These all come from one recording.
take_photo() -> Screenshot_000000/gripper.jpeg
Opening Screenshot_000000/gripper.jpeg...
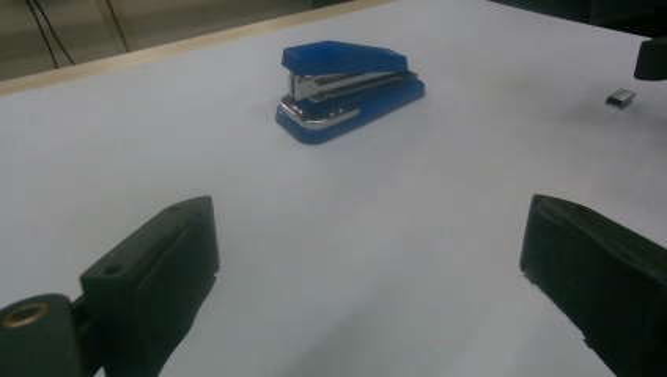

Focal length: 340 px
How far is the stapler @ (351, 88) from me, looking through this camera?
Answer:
The stapler @ (351, 88) sits about 269 mm away.
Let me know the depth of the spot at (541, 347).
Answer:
149 mm from the camera.
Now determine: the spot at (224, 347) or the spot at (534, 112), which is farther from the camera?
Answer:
The spot at (534, 112) lies farther out.
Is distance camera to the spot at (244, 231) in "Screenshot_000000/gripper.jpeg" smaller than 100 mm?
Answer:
no
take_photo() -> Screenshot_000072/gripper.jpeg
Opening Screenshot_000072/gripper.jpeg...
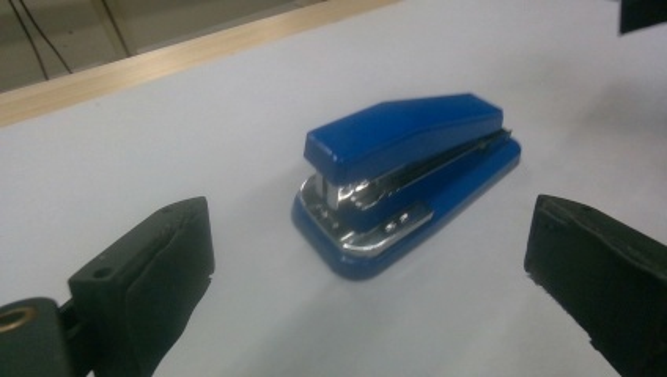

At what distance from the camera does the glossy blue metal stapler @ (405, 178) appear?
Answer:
157 mm, roughly.
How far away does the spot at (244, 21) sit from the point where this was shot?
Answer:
Approximately 1431 mm.
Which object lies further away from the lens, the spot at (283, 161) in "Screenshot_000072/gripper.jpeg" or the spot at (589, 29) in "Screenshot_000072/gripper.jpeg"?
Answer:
The spot at (589, 29) in "Screenshot_000072/gripper.jpeg" is more distant.
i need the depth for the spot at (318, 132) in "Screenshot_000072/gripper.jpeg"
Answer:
Maybe 128 mm.
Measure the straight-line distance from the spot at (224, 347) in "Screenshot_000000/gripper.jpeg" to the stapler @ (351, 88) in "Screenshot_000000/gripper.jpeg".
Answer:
About 201 mm.
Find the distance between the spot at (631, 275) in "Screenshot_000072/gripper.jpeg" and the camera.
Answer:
The spot at (631, 275) in "Screenshot_000072/gripper.jpeg" sits about 64 mm away.
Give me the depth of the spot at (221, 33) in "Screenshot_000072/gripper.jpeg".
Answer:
The depth is 372 mm.
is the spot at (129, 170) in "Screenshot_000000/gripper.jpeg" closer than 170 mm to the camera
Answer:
no
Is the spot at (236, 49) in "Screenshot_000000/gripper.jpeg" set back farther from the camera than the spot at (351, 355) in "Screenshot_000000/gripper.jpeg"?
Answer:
yes
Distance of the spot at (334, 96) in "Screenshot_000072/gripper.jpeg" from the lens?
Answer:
Looks like 249 mm.
